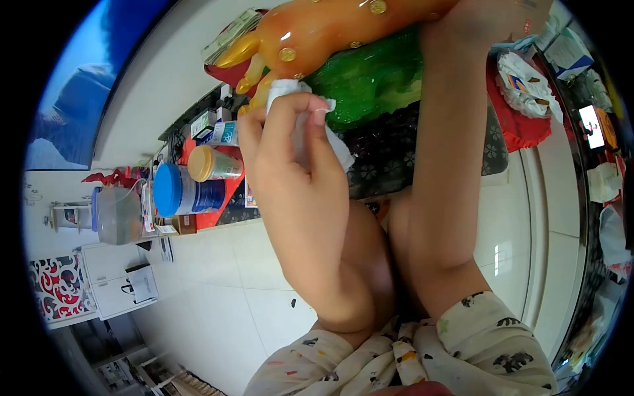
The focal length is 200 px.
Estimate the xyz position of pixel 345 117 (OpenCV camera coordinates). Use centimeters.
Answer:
(1.1, -7.3, 15.7)

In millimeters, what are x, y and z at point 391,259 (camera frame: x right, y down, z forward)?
(107, 95, 347)

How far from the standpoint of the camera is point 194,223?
54.3 centimetres

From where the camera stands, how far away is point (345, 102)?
151mm

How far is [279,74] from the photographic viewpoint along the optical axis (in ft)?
0.429

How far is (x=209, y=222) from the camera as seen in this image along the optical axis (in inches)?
21.47

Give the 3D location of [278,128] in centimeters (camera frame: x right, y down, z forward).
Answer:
(-3.3, -4.8, 11.5)

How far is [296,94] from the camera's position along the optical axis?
0.395 ft

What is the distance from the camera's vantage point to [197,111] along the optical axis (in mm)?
535

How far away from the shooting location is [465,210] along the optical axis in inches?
6.65

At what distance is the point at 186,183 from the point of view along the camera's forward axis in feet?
1.223

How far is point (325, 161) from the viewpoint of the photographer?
133mm
